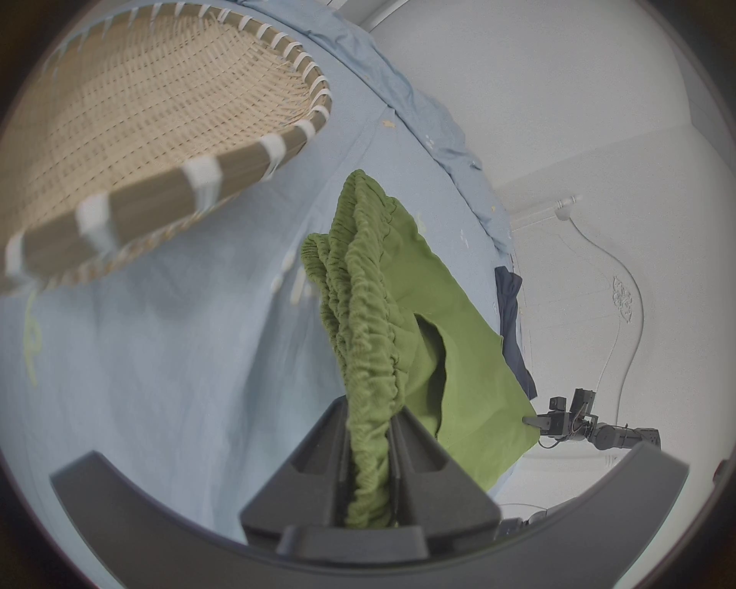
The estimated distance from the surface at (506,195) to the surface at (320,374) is 1879 millimeters.
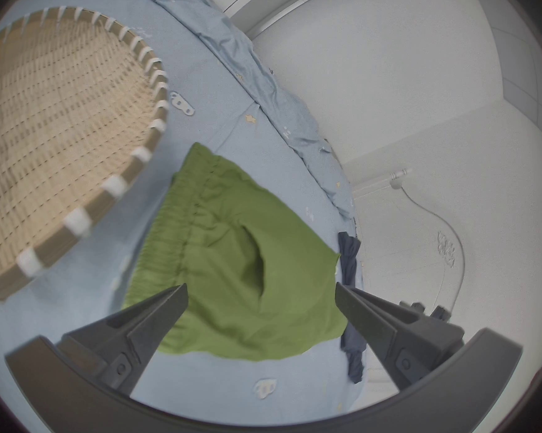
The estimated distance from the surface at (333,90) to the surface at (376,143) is 725 millimeters.
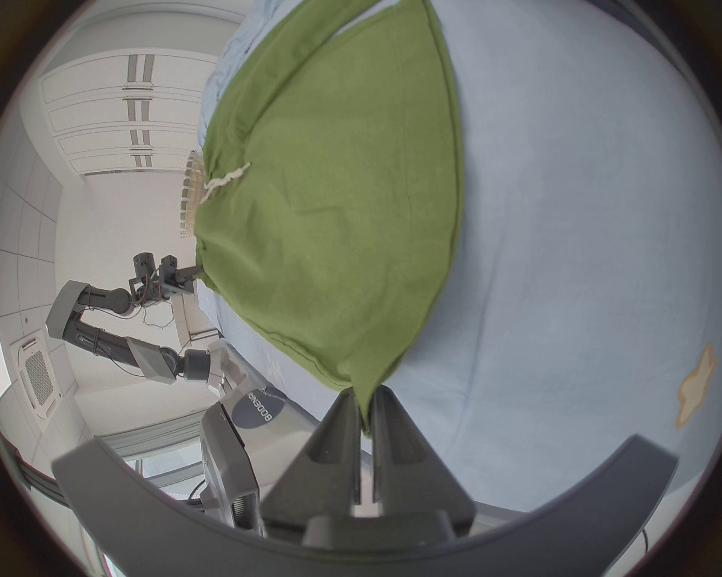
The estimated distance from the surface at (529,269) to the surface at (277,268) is 166 millimeters.
